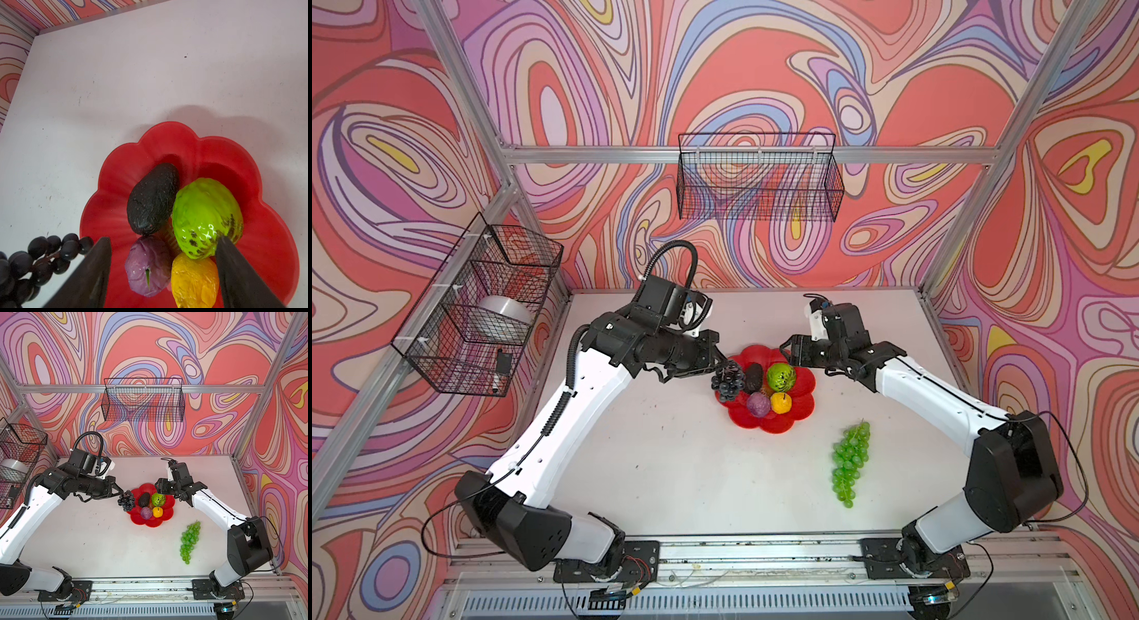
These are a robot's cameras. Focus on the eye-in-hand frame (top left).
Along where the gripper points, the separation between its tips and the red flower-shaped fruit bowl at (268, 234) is 60 mm.
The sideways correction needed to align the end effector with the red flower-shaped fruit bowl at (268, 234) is 103 mm to the right.
